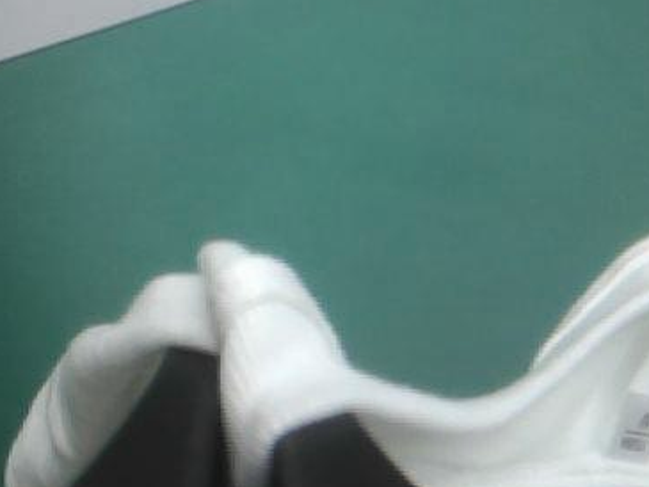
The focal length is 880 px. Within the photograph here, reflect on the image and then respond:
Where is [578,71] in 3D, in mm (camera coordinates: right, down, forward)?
(177, -121, 631)

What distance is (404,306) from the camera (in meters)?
0.536

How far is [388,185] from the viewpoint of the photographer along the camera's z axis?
57.4 cm

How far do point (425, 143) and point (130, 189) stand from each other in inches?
7.79

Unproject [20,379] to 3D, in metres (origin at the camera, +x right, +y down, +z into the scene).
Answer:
(-0.171, 0.077, 0.493)

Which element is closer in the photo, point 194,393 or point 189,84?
point 194,393

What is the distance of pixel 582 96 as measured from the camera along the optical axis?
62.2cm

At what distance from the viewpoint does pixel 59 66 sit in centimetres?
59.3

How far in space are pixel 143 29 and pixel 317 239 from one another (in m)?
0.207

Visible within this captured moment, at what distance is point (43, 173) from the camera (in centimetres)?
55.4

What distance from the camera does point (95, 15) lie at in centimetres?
62.3

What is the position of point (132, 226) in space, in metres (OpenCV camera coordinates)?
(-0.120, -0.010, 0.543)

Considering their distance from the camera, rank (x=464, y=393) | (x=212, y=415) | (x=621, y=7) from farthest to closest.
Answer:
(x=621, y=7) → (x=464, y=393) → (x=212, y=415)

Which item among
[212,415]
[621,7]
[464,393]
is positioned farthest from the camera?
[621,7]

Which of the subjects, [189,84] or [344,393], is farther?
[189,84]

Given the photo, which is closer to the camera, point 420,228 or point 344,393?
point 344,393

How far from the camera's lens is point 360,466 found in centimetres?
8.5

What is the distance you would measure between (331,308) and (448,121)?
0.530ft

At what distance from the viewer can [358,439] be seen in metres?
0.090

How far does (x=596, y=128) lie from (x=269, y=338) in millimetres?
543

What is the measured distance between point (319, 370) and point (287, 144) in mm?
486

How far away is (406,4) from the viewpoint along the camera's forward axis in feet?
2.125

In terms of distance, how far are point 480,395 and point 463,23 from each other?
277 mm
